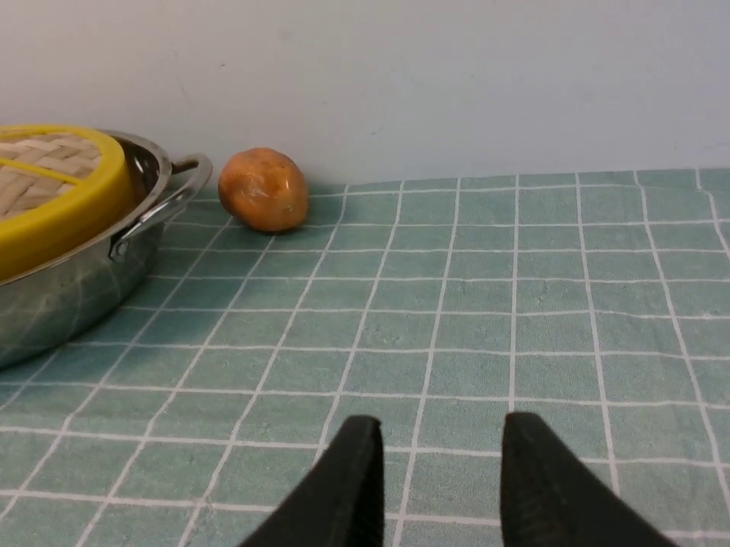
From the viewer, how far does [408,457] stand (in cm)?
30.5

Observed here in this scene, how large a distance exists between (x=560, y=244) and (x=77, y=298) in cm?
30.0

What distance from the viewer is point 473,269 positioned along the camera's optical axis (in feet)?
1.466

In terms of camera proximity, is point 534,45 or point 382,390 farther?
point 534,45

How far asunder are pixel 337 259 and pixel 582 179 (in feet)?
0.685

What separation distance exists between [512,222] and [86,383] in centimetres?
29.6

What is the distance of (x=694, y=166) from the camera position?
52.8 cm

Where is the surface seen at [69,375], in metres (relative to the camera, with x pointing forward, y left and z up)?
(0.394, 0.162, -0.056)

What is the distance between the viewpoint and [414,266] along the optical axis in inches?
18.18

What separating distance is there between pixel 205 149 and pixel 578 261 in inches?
13.21

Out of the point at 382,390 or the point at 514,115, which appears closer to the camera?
the point at 382,390

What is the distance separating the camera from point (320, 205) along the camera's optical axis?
1.874ft

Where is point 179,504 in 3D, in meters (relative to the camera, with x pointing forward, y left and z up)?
(0.299, 0.078, -0.098)

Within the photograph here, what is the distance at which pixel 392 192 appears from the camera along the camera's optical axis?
56.9 centimetres

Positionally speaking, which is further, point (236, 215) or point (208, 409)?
point (236, 215)

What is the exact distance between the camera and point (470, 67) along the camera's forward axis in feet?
1.702

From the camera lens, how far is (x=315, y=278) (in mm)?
465

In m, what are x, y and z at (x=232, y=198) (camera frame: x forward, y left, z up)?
(0.520, 0.097, 0.055)

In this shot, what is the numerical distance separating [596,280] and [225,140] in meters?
0.337

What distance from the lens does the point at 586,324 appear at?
377 millimetres

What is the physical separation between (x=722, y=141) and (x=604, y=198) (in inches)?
4.12
